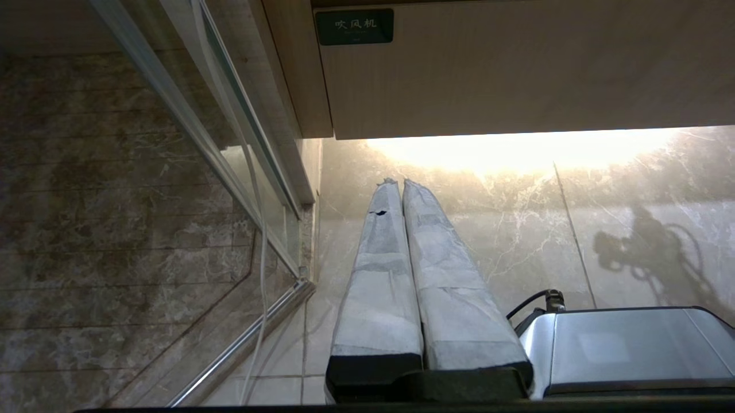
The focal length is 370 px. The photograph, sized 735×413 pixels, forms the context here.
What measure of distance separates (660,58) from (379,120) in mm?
419

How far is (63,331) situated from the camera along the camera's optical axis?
65.4 centimetres

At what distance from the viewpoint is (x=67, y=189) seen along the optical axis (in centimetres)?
78.3

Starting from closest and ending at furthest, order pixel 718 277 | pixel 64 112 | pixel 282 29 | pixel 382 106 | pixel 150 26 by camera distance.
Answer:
pixel 150 26, pixel 282 29, pixel 382 106, pixel 718 277, pixel 64 112

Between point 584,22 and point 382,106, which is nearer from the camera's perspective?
point 584,22

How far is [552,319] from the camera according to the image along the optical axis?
1.616ft

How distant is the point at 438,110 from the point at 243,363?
53.6 cm

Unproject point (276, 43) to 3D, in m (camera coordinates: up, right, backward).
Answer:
(0.215, -0.113, -0.475)

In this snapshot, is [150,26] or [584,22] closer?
[150,26]

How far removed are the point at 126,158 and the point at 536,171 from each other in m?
0.901

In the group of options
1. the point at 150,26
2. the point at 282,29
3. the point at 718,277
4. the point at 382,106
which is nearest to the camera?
the point at 150,26

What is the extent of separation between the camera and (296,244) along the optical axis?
0.708 m

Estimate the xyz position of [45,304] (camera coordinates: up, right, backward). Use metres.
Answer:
(-0.172, -0.583, -0.676)

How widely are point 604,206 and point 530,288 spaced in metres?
0.254

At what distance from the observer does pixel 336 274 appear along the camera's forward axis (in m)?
0.727

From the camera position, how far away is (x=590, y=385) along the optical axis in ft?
1.472

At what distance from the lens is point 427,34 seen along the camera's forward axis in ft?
1.547

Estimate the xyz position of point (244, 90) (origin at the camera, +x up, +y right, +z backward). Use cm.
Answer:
(14.2, -14.1, -43.7)

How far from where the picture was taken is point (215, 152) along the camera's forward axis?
356 mm

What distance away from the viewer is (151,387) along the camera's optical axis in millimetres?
613

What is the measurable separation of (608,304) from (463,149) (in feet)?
1.372

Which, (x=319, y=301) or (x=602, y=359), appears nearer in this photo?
(x=602, y=359)

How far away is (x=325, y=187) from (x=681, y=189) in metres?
0.765
